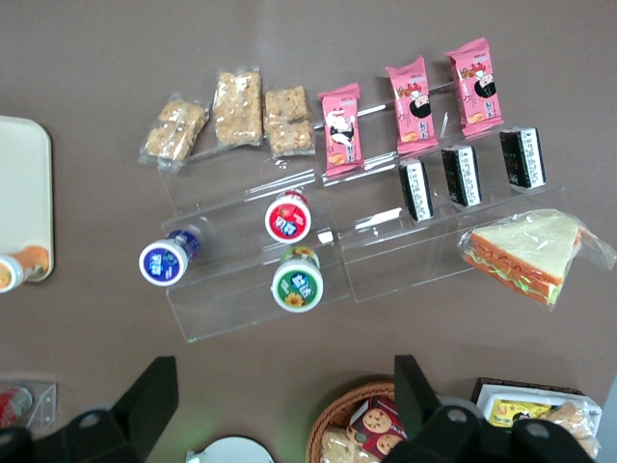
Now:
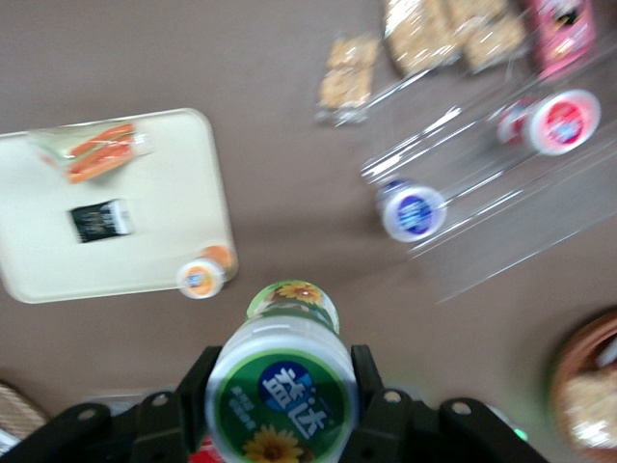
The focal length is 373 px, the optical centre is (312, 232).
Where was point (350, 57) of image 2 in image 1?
[175, 118]
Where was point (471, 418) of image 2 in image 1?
on the gripper
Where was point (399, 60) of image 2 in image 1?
[217, 131]
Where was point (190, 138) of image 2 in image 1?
[32, 146]
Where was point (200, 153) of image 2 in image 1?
[38, 162]
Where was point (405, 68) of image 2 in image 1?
[219, 138]
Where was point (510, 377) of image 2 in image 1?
[284, 421]
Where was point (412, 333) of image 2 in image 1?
[203, 363]
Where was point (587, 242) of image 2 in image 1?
[362, 318]
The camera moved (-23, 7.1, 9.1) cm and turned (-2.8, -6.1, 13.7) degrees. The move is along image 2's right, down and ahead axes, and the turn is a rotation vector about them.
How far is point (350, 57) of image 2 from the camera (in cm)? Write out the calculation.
Same point in image 1: (175, 118)
Lens distortion: small
With the camera's turn undone = (175, 118) rotated by (2.8, 6.1, -13.7) degrees = (192, 133)
Parallax in x = 192 - 350 = -158 px
Pixels from centre = 192 - 312 = -120 px
Depth = (focal length · move right - pixels from centre · move ahead) / parallax = (373 · (-23) - (-120) · 9.1) / (-158) = (-8579 - (-1092)) / (-158) = -7487 / (-158) = 47.4 cm
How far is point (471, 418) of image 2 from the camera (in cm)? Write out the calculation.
Same point in image 1: it moves with the camera, so can't triangulate
Depth by eye ≈ 9.4 cm
